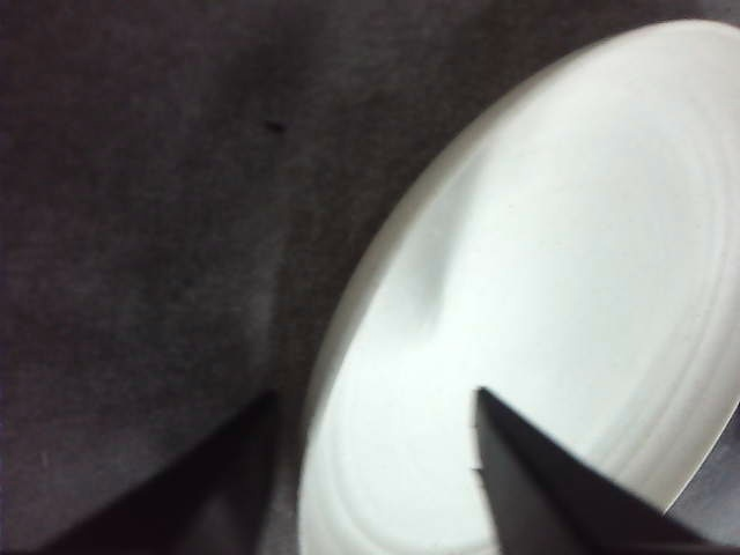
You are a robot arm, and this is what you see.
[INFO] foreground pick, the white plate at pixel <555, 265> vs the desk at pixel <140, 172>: desk
